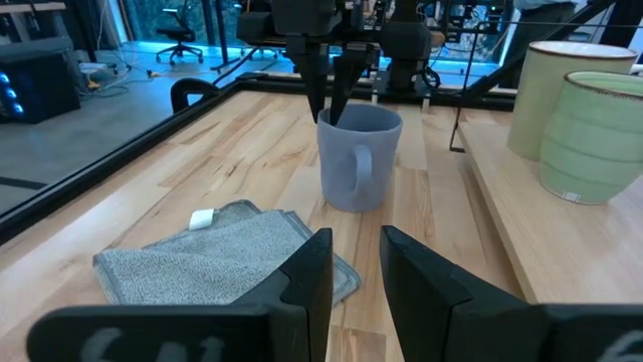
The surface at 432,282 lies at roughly 6.7 centimeters from the camera.
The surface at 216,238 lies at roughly 30.3 centimeters from the camera.
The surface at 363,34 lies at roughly 30.9 centimeters from the camera.
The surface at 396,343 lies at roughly 23.1 centimeters from the camera.
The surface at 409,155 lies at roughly 48.9 centimeters from the camera.
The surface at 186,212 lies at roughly 35.6 centimeters from the camera.
